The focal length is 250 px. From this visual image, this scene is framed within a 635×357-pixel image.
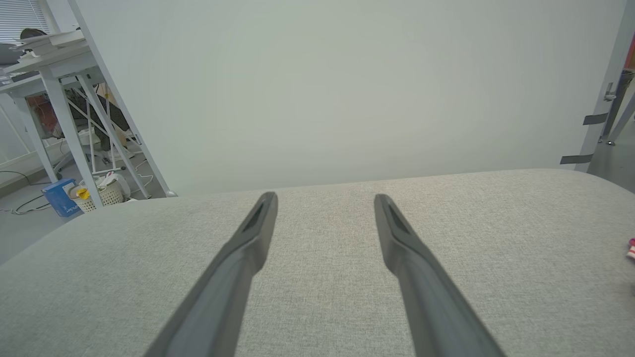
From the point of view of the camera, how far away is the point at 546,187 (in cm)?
33.9

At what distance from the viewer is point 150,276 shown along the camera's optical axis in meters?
0.300

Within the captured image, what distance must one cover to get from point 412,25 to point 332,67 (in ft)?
0.501

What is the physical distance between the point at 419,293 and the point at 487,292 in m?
0.204

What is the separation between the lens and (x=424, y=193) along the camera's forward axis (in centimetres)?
36.6

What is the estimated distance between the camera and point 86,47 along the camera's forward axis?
660mm

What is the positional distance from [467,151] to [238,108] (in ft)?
1.628

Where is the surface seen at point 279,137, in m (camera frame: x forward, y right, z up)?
(0.563, -0.085, 0.092)

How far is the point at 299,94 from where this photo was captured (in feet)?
1.668

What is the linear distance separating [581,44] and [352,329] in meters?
0.549

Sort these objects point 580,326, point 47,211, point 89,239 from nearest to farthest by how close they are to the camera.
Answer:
point 580,326
point 89,239
point 47,211

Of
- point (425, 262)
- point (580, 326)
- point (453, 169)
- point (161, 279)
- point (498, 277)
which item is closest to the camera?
point (425, 262)

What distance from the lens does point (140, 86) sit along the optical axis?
574mm

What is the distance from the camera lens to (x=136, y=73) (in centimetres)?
55.9

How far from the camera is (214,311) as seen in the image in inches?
2.36

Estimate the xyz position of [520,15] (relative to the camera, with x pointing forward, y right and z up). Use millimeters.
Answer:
(368, 323, 256)

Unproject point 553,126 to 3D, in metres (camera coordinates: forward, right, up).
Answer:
(0.437, 0.442, 0.093)

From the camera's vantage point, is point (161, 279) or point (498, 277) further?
point (161, 279)

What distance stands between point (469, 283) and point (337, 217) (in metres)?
0.169

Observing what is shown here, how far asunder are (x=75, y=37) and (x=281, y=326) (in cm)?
86.6

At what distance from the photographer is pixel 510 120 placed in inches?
17.58

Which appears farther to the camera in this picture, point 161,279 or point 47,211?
point 47,211

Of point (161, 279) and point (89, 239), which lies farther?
point (89, 239)
